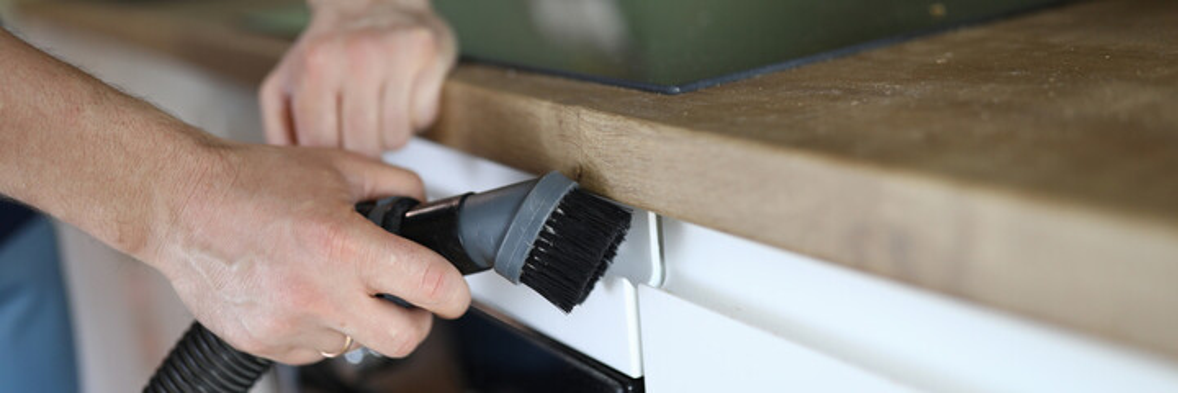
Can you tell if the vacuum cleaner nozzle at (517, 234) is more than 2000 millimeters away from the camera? No
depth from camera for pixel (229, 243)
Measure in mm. I'd say 754 millimeters.
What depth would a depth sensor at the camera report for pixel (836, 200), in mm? It's about 612 millimeters away.
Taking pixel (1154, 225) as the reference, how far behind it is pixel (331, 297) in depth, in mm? Pixel (331, 297) is 224 millimeters farther back.
